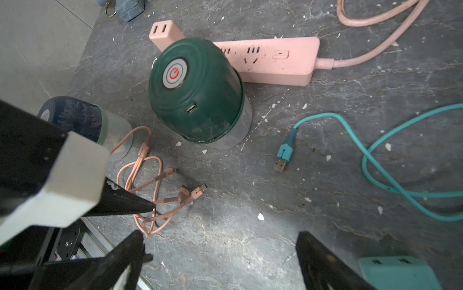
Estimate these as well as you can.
> Answer false or true: in the wrist camera view, the gripper is to the left of the navy grinder at [72, 118].
false
> When handing tools across in bottom-to-top image order, which of the pink power strip at [270, 60] or the navy grinder at [72, 118] passes over last?
the pink power strip
> During a left-to-right gripper sweep in the camera's view, is the navy grinder at [72, 118] reached after or before the gripper's present spot?
before
> If the image is turned a quarter turn clockwise, does the pink power strip at [270, 60] end up lower or higher than the dark green meat grinder at [197, 92]?
lower
> Between the claim that the pink power strip at [270, 60] is further left than the dark green meat grinder at [197, 92] and the claim that the dark green meat grinder at [197, 92] is further left than the pink power strip at [270, 60], which is correct, the first claim or the second claim?
the second claim
